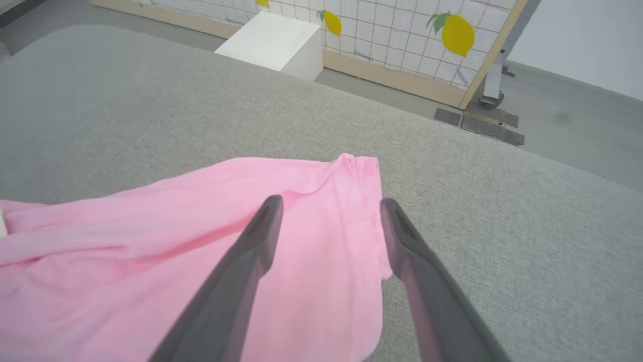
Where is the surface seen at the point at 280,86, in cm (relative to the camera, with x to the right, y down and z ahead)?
(-5.0, -10.9, 29.0)

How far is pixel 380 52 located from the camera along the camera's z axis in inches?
27.71

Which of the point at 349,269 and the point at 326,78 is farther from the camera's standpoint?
the point at 326,78

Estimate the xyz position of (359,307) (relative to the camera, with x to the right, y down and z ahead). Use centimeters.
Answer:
(2.3, 7.9, 15.1)

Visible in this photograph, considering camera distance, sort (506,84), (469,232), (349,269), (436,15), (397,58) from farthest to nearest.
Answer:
(506,84)
(397,58)
(436,15)
(469,232)
(349,269)

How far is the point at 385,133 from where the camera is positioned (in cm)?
25.2

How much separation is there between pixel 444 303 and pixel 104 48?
0.504 meters

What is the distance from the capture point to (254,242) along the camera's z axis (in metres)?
0.083

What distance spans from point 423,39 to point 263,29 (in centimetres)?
45.5

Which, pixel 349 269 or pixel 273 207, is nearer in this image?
pixel 273 207

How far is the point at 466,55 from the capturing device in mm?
601

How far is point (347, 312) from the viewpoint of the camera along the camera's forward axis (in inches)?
5.89

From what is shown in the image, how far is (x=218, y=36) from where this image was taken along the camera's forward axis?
3.171 feet

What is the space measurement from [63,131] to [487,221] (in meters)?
0.424

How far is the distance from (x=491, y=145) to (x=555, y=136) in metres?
0.647

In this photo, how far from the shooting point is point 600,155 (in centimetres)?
65.8

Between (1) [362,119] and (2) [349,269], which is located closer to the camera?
(2) [349,269]

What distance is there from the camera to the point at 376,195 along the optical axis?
201 millimetres

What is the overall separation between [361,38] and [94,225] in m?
0.734

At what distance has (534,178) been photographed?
0.737 ft

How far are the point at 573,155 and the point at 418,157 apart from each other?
0.739 meters

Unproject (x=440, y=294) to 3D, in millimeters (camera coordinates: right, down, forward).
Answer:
(32, 31, 67)

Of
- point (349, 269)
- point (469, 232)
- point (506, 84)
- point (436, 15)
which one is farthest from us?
point (506, 84)
